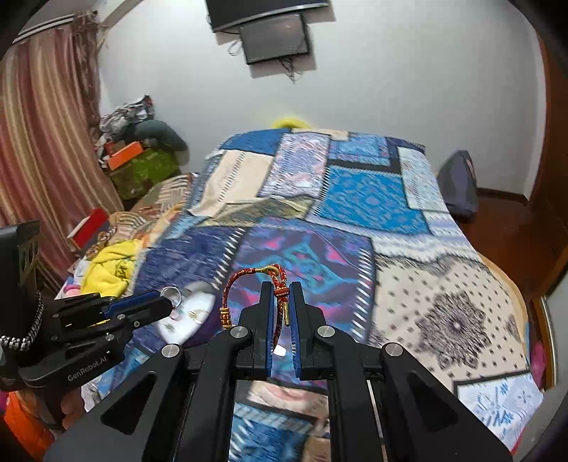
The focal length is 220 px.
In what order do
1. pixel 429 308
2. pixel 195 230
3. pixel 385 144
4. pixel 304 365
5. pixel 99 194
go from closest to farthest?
pixel 304 365
pixel 429 308
pixel 195 230
pixel 385 144
pixel 99 194

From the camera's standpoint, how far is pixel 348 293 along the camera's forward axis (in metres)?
0.247

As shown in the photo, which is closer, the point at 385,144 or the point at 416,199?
the point at 416,199

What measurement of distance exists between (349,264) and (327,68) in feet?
4.151

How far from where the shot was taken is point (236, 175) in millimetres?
641

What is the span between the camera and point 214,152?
0.709 m

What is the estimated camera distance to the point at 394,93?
97.3 cm

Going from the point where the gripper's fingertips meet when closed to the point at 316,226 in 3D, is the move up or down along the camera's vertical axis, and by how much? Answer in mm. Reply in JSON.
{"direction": "up", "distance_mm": 50}

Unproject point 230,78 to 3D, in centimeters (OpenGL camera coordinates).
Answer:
(-30.8, 104.2, -116.5)

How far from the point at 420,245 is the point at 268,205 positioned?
1.048 ft

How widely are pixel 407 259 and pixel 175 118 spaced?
1815 millimetres

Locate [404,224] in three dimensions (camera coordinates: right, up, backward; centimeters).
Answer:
(27.3, 2.3, -41.6)

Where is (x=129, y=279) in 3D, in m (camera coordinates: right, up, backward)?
(-0.389, -0.116, -0.475)

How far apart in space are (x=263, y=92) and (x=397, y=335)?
1453mm

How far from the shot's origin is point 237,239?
34.3 centimetres

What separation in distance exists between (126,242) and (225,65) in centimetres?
128.5

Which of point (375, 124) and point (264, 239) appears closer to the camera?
point (264, 239)

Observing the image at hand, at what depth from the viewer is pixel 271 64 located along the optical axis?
1056 mm

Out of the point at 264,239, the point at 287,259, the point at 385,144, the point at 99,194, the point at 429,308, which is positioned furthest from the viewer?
the point at 99,194

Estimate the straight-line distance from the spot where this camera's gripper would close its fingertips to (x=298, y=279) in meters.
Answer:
0.145

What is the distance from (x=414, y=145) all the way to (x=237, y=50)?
121.5 centimetres

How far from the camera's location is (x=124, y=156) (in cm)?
120.5

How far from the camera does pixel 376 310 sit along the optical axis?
229 mm

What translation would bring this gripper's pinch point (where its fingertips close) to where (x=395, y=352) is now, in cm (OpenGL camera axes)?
(3.5, 0.1, 7.7)

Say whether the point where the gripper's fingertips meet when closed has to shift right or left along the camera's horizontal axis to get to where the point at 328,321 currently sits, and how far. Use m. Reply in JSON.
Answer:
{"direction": "right", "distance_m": 0.058}

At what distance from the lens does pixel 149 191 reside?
1120mm
